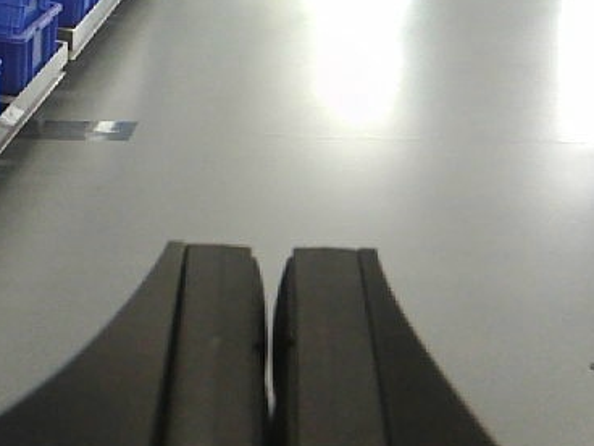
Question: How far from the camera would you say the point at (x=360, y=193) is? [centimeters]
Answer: 199.6 centimeters, roughly.

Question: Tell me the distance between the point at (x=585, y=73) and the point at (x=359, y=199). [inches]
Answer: Estimated: 44.3 inches.

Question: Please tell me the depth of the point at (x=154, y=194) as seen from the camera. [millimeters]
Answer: 1997 millimeters from the camera.

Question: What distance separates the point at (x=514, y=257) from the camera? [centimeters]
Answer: It's roughly 175.9 centimeters from the lens.

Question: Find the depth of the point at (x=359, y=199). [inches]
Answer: Depth: 77.6 inches.

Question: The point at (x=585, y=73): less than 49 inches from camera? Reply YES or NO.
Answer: NO

